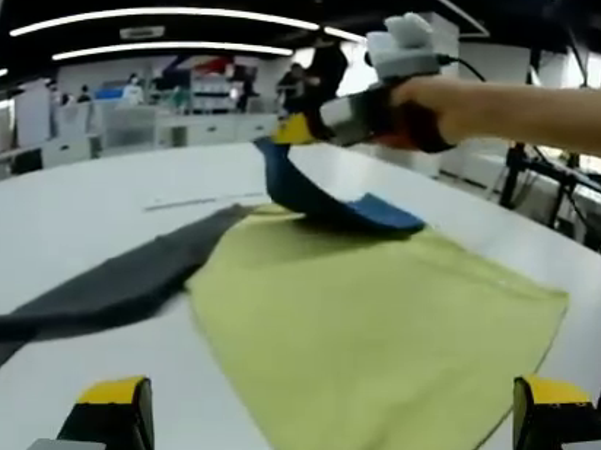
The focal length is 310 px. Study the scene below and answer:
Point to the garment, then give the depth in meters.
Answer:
(340, 207), 0.407 meters

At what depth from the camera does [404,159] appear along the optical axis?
12.913 feet

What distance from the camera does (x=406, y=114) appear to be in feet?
0.905

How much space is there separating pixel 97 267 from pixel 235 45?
6159 millimetres

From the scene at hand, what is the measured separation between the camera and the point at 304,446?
140 millimetres

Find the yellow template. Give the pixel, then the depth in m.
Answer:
(384, 353), 0.211 m

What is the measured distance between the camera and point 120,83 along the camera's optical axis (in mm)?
4667

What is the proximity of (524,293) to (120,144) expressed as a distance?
2450 mm

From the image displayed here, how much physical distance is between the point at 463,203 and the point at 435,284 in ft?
1.312

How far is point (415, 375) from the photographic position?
190 millimetres

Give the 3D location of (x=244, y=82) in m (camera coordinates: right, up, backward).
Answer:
(-1.121, 2.754, -5.468)

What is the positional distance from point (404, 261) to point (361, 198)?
0.691ft

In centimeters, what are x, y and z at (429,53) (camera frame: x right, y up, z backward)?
(12.2, 17.5, -25.5)

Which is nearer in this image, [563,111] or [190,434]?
[190,434]

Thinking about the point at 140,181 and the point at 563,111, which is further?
the point at 140,181

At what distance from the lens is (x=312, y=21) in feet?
15.332

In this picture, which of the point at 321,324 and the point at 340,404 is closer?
the point at 340,404

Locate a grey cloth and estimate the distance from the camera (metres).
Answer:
(92, 294), 0.244 metres

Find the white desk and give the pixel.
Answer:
(26, 207)

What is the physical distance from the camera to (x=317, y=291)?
0.284 meters

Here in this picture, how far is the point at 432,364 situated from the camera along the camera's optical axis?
199 millimetres
